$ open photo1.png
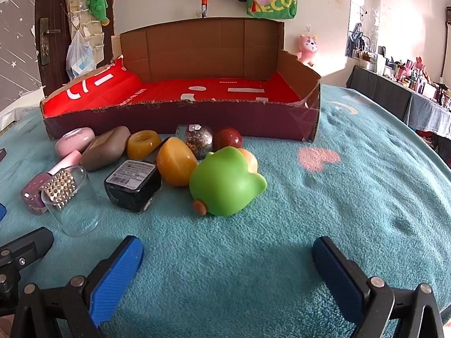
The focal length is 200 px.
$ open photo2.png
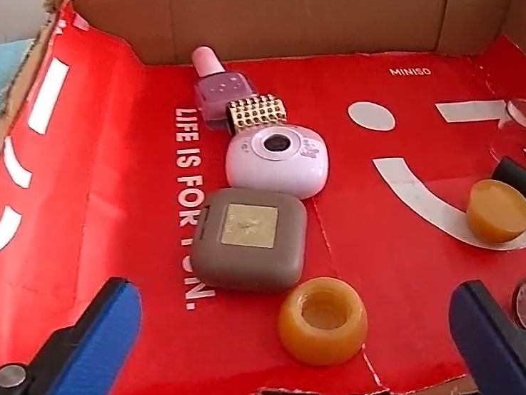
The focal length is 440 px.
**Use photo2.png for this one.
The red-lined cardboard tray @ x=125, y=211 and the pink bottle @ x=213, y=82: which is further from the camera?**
pink bottle

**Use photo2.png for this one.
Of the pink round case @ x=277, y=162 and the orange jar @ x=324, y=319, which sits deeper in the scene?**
pink round case

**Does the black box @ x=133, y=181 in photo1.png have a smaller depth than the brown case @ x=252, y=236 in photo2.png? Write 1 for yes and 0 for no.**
1

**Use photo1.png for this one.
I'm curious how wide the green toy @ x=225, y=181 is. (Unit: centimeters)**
5

